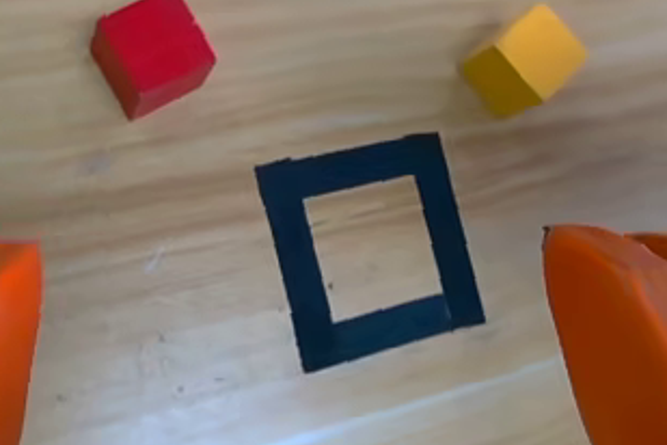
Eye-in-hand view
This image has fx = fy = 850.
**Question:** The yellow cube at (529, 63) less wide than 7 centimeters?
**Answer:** Yes.

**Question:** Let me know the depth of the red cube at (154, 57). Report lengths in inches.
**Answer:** 14.6 inches.

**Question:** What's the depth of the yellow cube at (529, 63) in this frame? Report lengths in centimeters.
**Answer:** 42.0 centimeters.

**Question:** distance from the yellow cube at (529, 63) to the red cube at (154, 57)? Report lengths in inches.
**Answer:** 7.4 inches.

